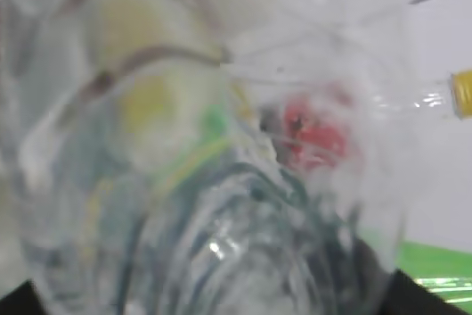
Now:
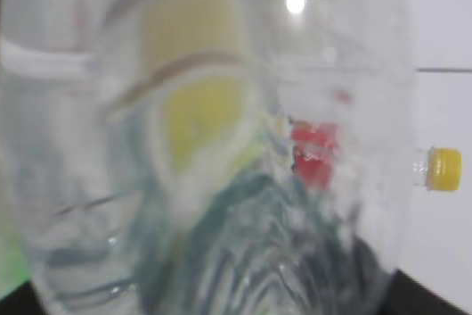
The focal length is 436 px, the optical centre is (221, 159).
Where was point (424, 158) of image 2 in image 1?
[445, 88]
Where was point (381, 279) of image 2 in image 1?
on the gripper
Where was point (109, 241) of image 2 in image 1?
moved
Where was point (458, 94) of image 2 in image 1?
[466, 11]
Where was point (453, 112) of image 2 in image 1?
[467, 32]
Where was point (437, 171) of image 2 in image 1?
[462, 98]
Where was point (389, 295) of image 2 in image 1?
on the gripper
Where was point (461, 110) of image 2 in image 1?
out of view
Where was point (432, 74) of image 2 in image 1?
[432, 0]
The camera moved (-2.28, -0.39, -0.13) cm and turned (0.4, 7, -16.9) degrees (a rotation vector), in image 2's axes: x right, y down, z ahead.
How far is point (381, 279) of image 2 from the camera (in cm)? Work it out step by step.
Same point in image 1: it moves with the camera, so can't triangulate
Depth ≈ 8.6 cm
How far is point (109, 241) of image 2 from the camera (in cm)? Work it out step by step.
Same point in image 1: it moved, so can't triangulate
Depth ≈ 11.0 cm
